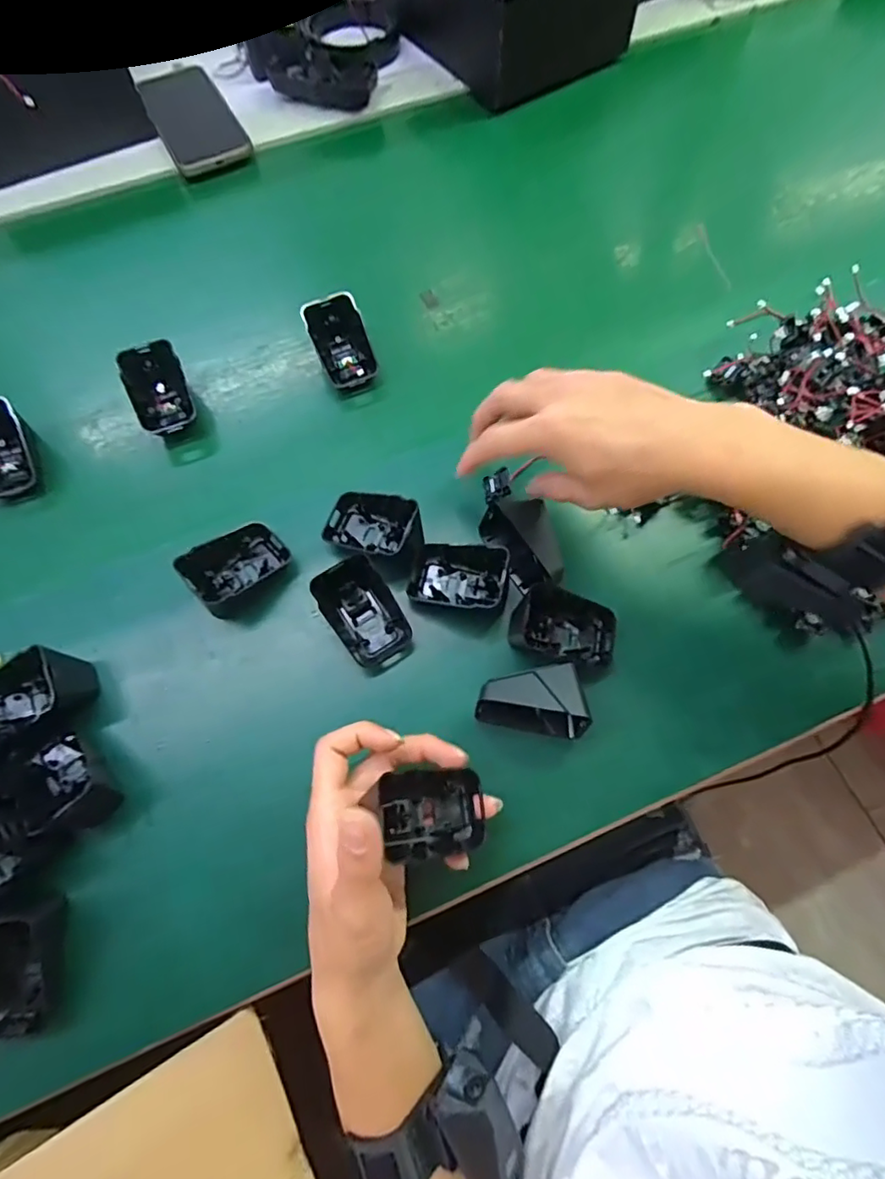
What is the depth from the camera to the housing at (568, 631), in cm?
38.0
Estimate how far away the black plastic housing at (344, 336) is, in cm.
45.5
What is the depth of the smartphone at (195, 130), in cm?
55.9
